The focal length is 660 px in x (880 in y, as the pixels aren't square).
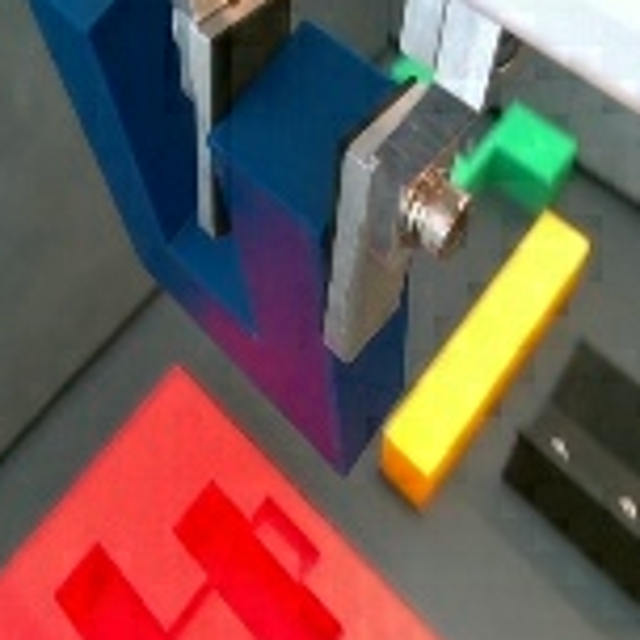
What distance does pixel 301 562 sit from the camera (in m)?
0.39

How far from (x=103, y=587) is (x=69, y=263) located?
189 millimetres

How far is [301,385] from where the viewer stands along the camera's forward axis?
19.6cm

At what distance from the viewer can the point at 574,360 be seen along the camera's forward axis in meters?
0.48

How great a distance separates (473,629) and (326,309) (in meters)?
0.33

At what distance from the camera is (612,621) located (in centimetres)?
42.5

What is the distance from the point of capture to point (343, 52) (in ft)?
0.50

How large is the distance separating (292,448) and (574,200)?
298mm

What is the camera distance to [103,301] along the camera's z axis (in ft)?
1.65

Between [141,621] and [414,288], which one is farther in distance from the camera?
[414,288]

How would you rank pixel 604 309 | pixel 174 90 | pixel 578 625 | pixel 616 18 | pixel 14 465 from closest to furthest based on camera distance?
pixel 616 18
pixel 174 90
pixel 578 625
pixel 14 465
pixel 604 309

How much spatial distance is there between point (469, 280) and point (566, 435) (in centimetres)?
12.2

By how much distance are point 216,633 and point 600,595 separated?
0.809 feet

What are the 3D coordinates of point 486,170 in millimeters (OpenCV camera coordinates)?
(139, -94, 581)

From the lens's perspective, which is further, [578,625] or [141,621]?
[578,625]

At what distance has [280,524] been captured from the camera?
0.40 meters

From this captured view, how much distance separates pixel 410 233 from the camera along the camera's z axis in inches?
4.72

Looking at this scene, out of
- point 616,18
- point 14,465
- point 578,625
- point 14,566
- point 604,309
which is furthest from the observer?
point 604,309

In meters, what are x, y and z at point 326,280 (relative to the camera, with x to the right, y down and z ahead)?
(0.001, -0.006, 0.145)

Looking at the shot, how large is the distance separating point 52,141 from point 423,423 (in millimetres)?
306

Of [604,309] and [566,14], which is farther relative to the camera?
[604,309]

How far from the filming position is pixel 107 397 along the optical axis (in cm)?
48.8

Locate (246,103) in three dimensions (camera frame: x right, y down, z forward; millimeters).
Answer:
(-16, -36, 147)
